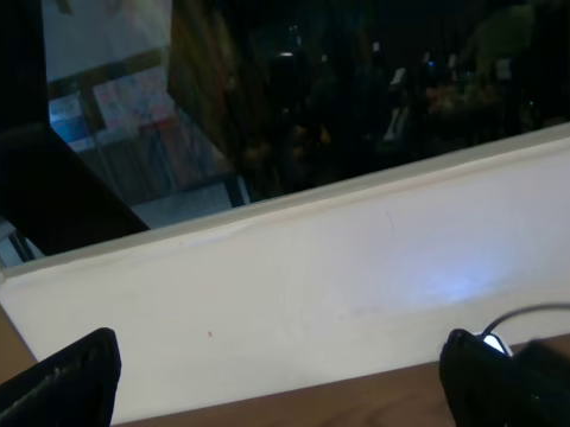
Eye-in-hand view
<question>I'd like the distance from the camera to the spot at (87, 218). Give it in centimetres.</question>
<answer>67.4 cm from the camera.</answer>
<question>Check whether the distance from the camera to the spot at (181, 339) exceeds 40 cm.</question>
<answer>Yep</answer>
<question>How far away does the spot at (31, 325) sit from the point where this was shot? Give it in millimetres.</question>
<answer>703 mm or so.</answer>
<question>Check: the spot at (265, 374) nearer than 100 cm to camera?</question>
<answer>Yep</answer>
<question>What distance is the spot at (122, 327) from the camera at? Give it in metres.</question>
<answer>0.706 m.</answer>
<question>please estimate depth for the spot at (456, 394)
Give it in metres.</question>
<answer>I'd estimate 0.088 m.</answer>
